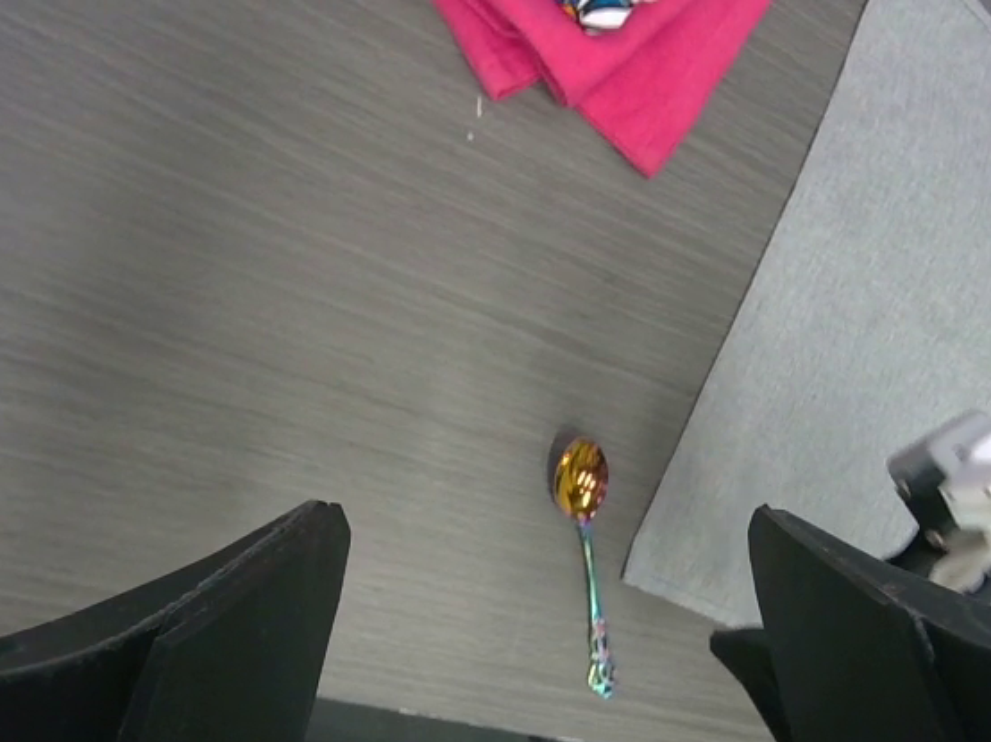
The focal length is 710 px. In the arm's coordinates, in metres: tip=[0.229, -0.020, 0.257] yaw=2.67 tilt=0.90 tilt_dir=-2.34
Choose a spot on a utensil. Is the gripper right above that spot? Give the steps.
Utensil: at (584, 469)
Where the gripper would land: (390, 453)
Offset right in the picture ≈ 0.103 m
Offset up in the picture ≈ -0.009 m
Picture right, in the arm's axes = (cos(yaw), sin(yaw)) = (cos(2.67), sin(2.67)) = (-0.891, 0.454)
Picture up, in the arm's axes = (-sin(yaw), cos(yaw)) = (-0.454, -0.891)
Move = offset right · picture right + offset up · picture up = 0.103 · (-0.891, 0.454) + (-0.009) · (-0.454, -0.891) = (-0.088, 0.055) m
New position = tip + move = (0.229, -0.020) + (-0.088, 0.055) = (0.141, 0.035) m
Distance to move = √((-0.088)² + 0.055²) = 0.104 m
Lined up (within 0.02 m)? 0.104 ≥ 0.02, so no
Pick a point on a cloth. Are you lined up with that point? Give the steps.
Cloth: at (639, 81)
Where the gripper would land: (390, 453)
Offset right in the picture ≈ 0.142 m
Offset up in the picture ≈ 0.217 m
Picture right, in the arm's axes = (cos(yaw), sin(yaw)) = (cos(2.67), sin(2.67)) = (-0.891, 0.454)
Picture up, in the arm's axes = (-sin(yaw), cos(yaw)) = (-0.454, -0.891)
Move = offset right · picture right + offset up · picture up = 0.142 · (-0.891, 0.454) + 0.217 · (-0.454, -0.891) = (-0.225, -0.129) m
New position = tip + move = (0.229, -0.020) + (-0.225, -0.129) = (0.004, -0.149) m
Distance to move = √((-0.225)² + (-0.129)²) = 0.259 m
Lined up (within 0.02 m)? 0.259 ≥ 0.02, so no
